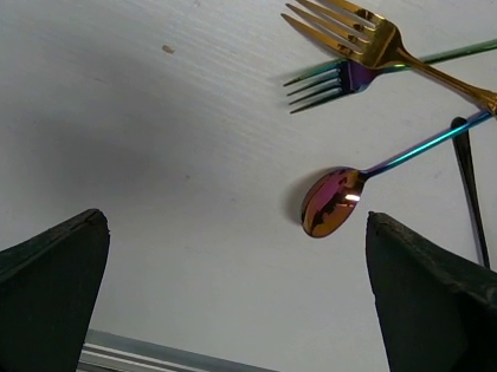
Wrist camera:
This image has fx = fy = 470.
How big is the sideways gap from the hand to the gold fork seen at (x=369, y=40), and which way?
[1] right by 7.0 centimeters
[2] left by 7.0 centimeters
1

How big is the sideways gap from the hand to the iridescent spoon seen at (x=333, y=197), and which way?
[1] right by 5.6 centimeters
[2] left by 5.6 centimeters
1

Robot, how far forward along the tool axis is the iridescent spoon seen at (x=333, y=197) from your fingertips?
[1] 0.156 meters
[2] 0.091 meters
2

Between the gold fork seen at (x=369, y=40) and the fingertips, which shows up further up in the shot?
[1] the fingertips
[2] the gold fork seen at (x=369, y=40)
2

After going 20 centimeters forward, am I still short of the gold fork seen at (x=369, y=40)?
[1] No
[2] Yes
1

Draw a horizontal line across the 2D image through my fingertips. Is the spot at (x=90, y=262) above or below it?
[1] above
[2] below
2

